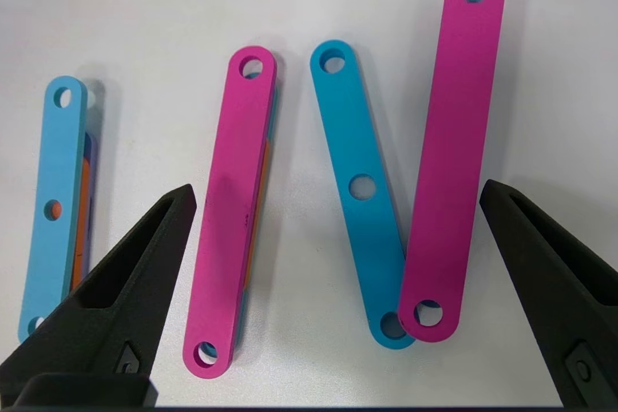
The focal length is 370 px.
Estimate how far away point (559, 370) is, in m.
0.085
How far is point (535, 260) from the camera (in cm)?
9.3
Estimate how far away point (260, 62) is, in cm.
15.6
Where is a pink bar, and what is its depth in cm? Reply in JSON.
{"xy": [445, 203], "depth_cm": 12.5}
